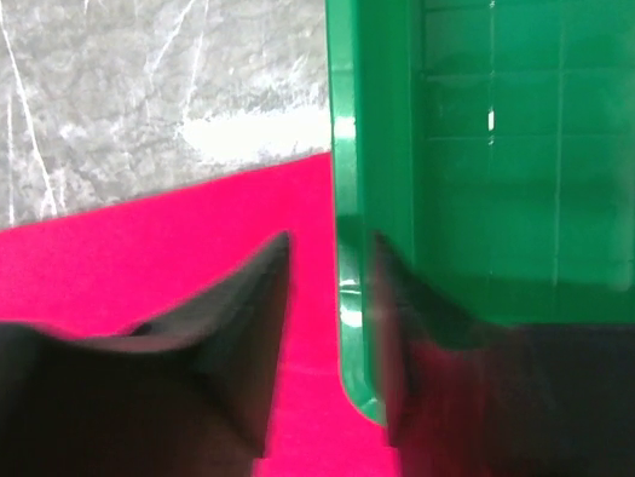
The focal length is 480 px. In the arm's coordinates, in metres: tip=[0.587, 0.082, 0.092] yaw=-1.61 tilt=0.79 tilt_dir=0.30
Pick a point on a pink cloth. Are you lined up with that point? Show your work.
Pink cloth: pixel (93, 271)
Where the gripper would land, going straight down: (341, 235)
Error right in the image ~ -0.178 m
Error up in the image ~ -0.051 m
Image right, in the arm's axes = (cos(yaw), sin(yaw)) = (cos(-1.61), sin(-1.61)) = (-0.039, -0.999)
Image up, in the arm's axes = (-sin(yaw), cos(yaw)) = (0.999, -0.039)
Move = error right * image right + error up * image up = -0.178 * (-0.039, -0.999) + (-0.051) * (0.999, -0.039) = (-0.044, 0.180) m
New position = tip + move = (0.587, 0.082) + (-0.044, 0.180) = (0.543, 0.262) m
Length of the move = sqrt((-0.044)**2 + 0.180**2) = 0.185 m
Lined up (within 0.02 m)? 0.185 >= 0.02, so no
